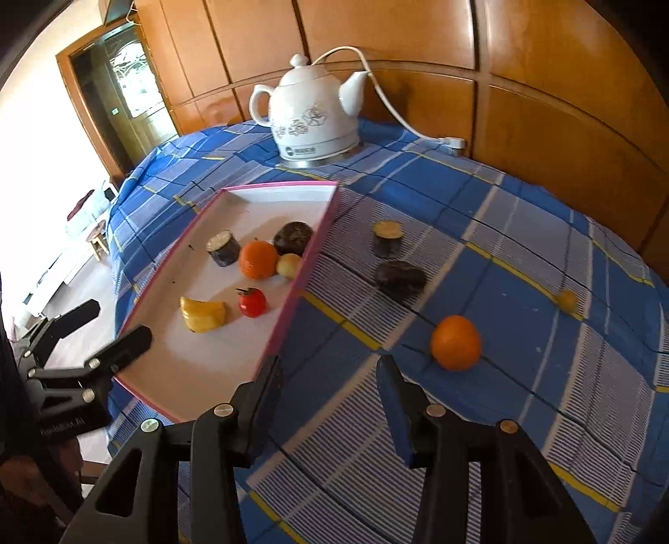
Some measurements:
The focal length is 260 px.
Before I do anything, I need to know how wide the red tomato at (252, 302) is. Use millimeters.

26 millimeters.

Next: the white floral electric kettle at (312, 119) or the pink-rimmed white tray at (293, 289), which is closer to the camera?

The pink-rimmed white tray.

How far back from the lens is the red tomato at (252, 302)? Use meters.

0.217 meters.

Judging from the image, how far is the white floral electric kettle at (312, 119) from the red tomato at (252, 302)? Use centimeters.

29.4 centimeters.

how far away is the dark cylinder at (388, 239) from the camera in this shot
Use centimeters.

23.7 centimeters.

